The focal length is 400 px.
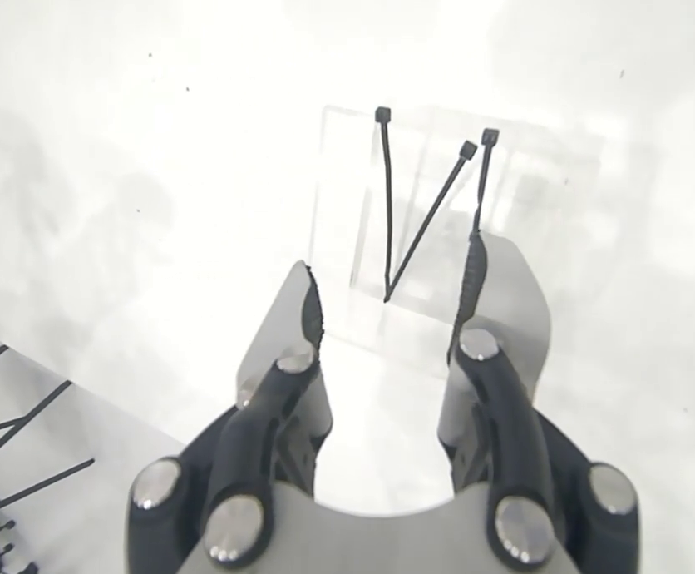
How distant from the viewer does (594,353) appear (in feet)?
0.519

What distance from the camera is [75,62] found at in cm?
23.7

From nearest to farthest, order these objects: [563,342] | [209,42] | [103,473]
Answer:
[563,342]
[209,42]
[103,473]

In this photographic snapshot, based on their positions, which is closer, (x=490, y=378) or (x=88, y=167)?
(x=490, y=378)

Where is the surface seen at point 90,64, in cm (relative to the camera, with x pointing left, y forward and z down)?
(14.6, 23.2, -13.1)

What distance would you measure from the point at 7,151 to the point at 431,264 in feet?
1.053

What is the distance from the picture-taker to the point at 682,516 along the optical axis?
16.4 centimetres

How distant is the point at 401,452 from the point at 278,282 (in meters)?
0.129

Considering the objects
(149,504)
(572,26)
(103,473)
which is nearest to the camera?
(149,504)

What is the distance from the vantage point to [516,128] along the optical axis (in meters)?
0.141

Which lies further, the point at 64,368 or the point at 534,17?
the point at 64,368

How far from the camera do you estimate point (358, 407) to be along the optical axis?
0.236 m

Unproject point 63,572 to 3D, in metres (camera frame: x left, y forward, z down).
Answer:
(2.289, 3.483, 2.348)

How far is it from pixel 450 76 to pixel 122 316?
29.0 centimetres

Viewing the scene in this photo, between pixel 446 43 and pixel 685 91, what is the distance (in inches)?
3.44

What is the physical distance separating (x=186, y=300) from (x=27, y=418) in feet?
7.347

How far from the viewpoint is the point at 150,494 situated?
68 mm

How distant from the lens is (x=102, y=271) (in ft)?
0.994

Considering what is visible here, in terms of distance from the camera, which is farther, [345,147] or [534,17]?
[345,147]

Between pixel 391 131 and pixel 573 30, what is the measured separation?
77 mm

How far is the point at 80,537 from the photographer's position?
295.7cm

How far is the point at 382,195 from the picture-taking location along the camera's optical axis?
0.589 feet

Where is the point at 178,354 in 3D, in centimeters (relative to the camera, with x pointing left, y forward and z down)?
(12.1, 29.8, 4.9)
